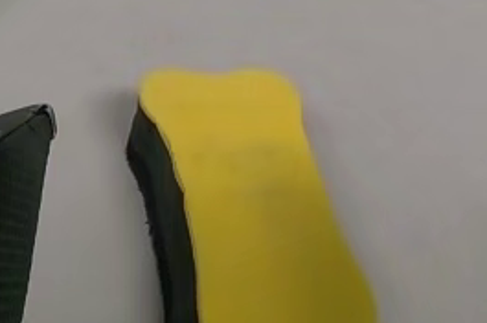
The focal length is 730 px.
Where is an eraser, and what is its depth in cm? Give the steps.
Position in the image: (249, 254)
Edges: (152, 247), (335, 215)
Span in pixels = sqrt((335 - 152)^2 + (247 - 215)^2) = 186 px
Actual span ≈ 3.5 cm
Distance = focal length * actual span / span in pixels = 730 * 3.5 / 186 = 13.7 cm
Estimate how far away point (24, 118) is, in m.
0.094
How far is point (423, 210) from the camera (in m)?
0.162
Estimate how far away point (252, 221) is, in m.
0.132
